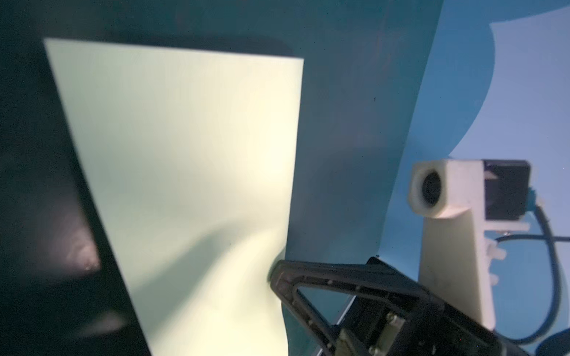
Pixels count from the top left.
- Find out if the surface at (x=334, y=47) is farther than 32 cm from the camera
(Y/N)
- N
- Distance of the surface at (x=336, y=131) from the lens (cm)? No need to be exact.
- Somewhere near 18 cm.
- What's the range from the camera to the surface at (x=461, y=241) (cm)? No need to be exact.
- Estimated at 15 cm.
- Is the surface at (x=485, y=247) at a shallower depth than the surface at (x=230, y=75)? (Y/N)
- N
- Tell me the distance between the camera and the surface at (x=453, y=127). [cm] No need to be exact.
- About 50 cm.
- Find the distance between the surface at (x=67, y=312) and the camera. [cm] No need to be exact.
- I'd estimate 6 cm.
